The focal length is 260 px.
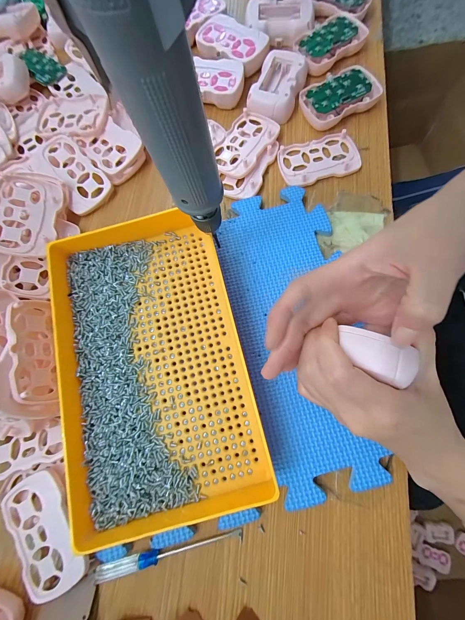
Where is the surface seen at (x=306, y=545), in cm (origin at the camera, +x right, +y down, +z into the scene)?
(6.1, 19.0, 20.7)

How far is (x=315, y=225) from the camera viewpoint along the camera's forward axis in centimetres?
26.2

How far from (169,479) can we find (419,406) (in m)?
0.188

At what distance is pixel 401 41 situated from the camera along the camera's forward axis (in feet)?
4.361

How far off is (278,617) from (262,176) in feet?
1.293

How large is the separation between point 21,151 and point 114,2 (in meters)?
0.350

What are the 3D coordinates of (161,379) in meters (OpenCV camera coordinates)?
(-0.060, 0.061, 0.231)

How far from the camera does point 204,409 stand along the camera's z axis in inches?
8.70

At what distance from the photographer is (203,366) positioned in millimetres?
230

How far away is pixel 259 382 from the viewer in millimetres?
231

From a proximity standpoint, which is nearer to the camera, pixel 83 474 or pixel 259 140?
pixel 83 474

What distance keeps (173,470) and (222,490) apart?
0.041 metres

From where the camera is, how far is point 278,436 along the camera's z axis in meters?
0.218

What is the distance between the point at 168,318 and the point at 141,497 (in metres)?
0.143

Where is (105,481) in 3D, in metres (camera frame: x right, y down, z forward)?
(-0.097, 0.133, 0.208)

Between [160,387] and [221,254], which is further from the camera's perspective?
[221,254]

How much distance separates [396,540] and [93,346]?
0.975 ft

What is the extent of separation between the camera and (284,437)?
0.218 metres

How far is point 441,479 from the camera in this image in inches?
6.87

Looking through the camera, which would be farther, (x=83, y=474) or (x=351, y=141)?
(x=351, y=141)

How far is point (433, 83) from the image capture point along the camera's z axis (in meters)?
0.867
